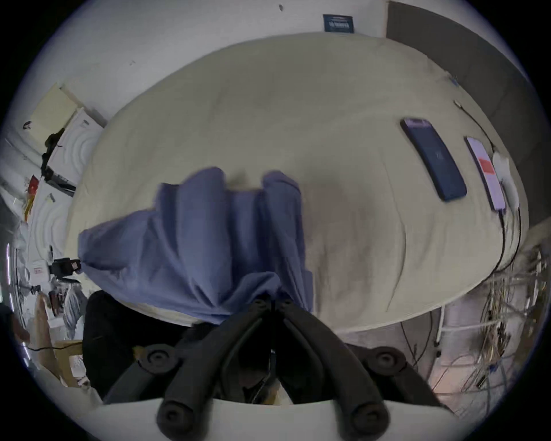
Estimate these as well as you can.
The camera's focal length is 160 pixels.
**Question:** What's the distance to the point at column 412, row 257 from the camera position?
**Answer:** About 5.4 inches

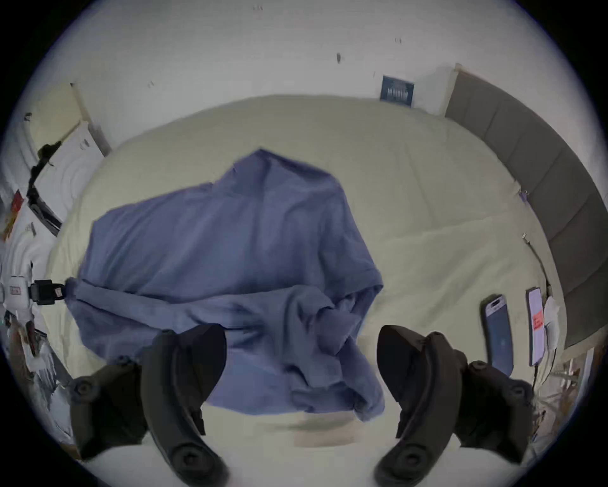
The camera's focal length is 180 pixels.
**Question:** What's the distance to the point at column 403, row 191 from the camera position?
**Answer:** About 10.5 inches

